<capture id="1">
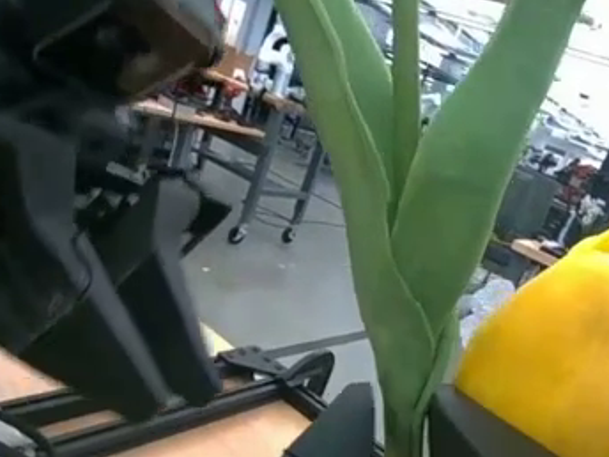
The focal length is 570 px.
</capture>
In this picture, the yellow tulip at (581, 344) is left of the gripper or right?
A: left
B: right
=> B
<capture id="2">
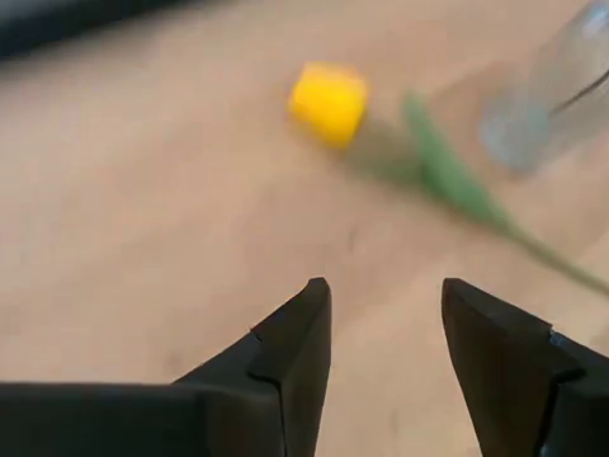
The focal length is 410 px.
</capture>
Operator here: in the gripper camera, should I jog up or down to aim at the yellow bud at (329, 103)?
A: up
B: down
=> A
